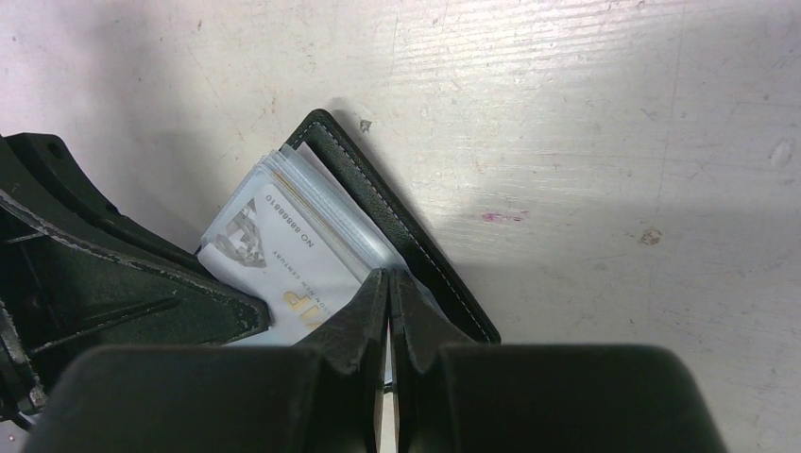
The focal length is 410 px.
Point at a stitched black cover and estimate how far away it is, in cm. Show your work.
Position in the image: (321, 132)
Edges: (302, 121), (500, 337)
Size in pixels = √((500 - 302)² + (337 - 121)²) = 293 px
Actual size ≈ 10.1 cm
Distance = focal length × actual size / size in pixels = 410 × 10.1 / 293 = 14.1 cm
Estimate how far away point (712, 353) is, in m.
0.112
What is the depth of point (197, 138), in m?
0.186
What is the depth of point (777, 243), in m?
0.098
